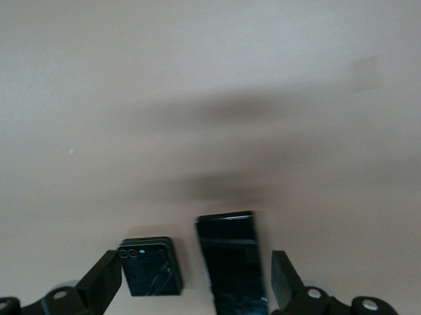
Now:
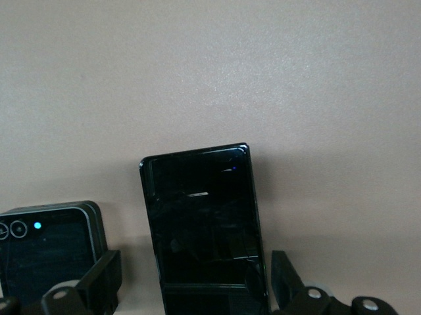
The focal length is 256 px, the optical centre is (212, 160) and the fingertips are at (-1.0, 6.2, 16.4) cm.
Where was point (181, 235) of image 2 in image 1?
[219, 257]
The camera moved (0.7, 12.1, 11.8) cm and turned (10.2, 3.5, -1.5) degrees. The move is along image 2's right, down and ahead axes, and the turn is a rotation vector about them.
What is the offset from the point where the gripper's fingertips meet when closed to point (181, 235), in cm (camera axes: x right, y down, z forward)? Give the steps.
Match in image 1: (219, 257)
Lens distortion: small
With the camera's turn undone = (219, 257) rotated by (-10.2, -3.5, 1.5) degrees = (200, 314)
Disparity in y = 314 - 235 = 79 px
Pixels from centre = 314 - 160 = 154 px
Depth = (focal length * move down - pixels from centre * move ahead) / disparity = (256 * 12.1 - 154 * 11.8) / 79 = (3097.6 - 1817.2) / 79 = 1280.4 / 79 = 16.2 cm
Right of the camera = (x - centre x) * depth / focal length = (181 - 212) * 16.2 / 256 = -2.0 cm
Down from the camera = (y - centre y) * depth / focal length = (235 - 160) * 16.2 / 256 = 4.7 cm
Offset = (right, down, depth) - fingertips = (-2.0, 4.7, 16.2) - (-1.0, 6.2, 16.4) = (-1.0, -1.5, -0.2) cm
Would closing now pinch that exact spot? maybe
